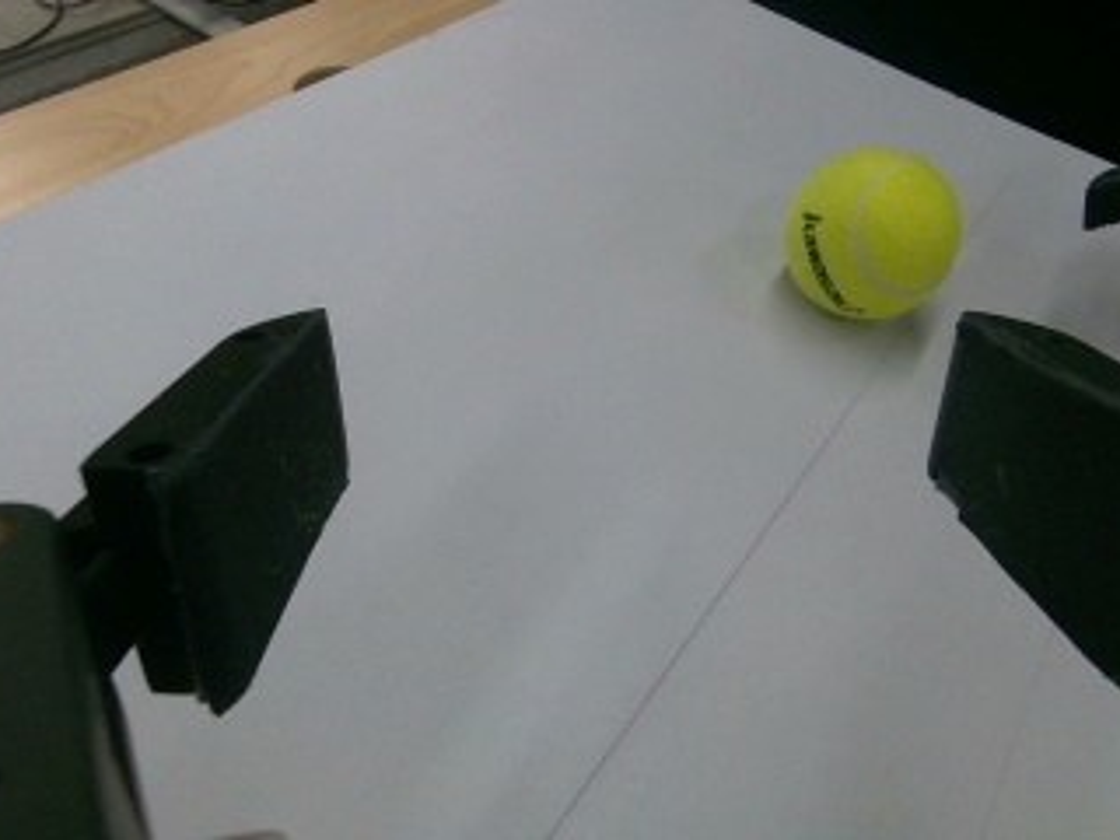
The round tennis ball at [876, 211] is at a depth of 277 millimetres.
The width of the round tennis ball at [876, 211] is 64 millimetres.
